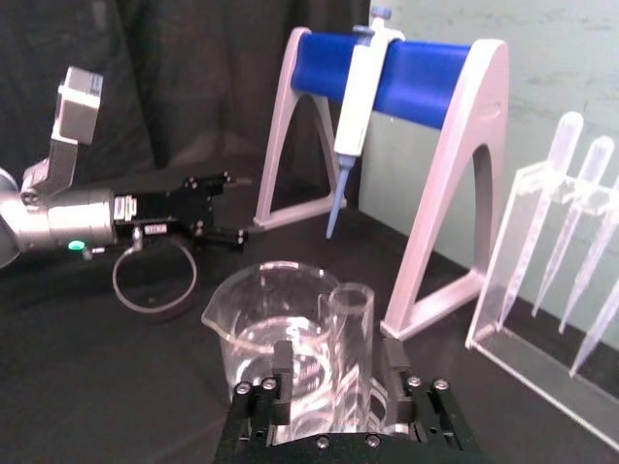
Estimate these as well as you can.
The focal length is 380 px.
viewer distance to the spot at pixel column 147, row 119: 75.6 centimetres
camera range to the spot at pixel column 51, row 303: 43.9 centimetres
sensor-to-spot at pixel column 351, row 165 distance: 40.7 centimetres
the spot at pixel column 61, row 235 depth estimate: 35.4 centimetres
